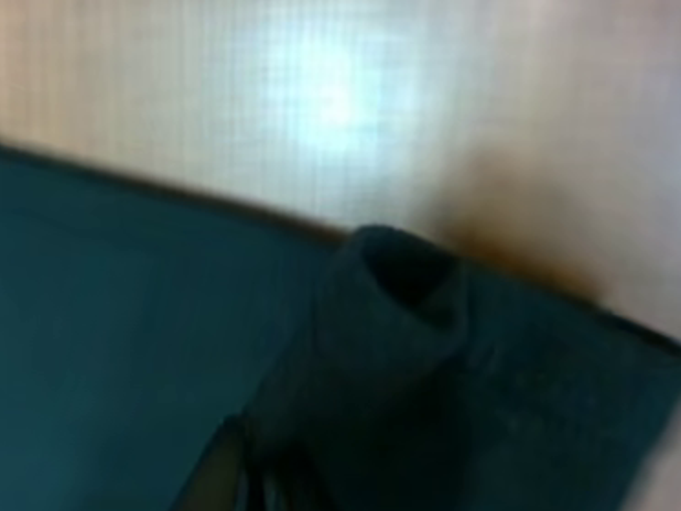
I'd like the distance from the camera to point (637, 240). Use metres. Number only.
0.133
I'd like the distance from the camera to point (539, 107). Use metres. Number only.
0.129
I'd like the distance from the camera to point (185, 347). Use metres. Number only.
0.170
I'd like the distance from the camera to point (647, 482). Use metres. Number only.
0.149
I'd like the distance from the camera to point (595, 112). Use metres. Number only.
0.127
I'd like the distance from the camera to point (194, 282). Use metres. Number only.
0.163
